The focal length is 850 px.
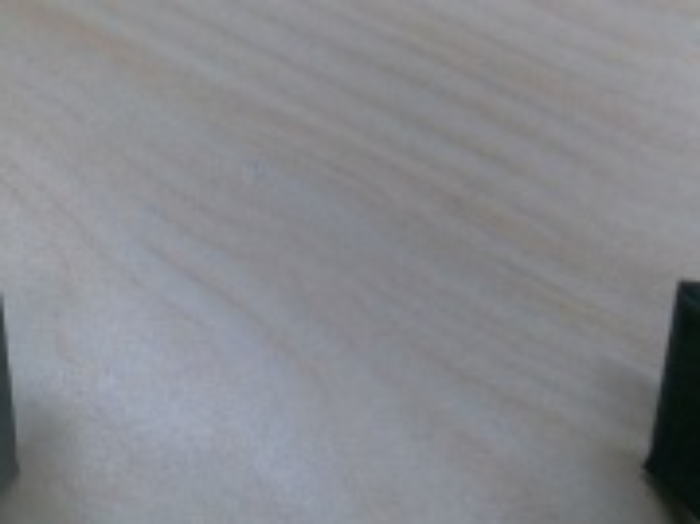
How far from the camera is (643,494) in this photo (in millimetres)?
104

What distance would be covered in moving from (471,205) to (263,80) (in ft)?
0.122

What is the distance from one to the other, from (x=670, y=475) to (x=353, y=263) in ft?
0.151

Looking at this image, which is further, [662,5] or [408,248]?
[662,5]

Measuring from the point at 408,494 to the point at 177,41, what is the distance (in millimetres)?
78

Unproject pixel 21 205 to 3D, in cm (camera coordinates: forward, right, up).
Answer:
(11.6, -4.6, 0.8)

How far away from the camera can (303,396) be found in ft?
0.347

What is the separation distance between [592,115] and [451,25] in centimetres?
2.7

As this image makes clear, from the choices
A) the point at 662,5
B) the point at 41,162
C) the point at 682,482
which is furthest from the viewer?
the point at 662,5

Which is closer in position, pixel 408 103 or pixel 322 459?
pixel 322 459

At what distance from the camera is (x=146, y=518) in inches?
3.80

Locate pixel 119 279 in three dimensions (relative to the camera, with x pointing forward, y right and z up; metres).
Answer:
(0.112, -0.031, -0.002)

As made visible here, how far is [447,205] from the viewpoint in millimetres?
122

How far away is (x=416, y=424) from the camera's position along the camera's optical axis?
10.6 cm

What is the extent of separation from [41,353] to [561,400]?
6.6 cm

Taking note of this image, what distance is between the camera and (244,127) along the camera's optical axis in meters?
0.126

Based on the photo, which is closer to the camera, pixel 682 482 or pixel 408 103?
pixel 682 482

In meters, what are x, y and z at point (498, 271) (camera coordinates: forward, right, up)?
(0.117, 0.020, -0.001)

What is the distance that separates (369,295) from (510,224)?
2.3cm

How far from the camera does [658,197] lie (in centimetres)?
12.6

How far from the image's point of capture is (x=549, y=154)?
0.128 meters

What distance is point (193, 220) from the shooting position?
0.117m

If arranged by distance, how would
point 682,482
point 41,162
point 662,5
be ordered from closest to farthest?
1. point 682,482
2. point 41,162
3. point 662,5
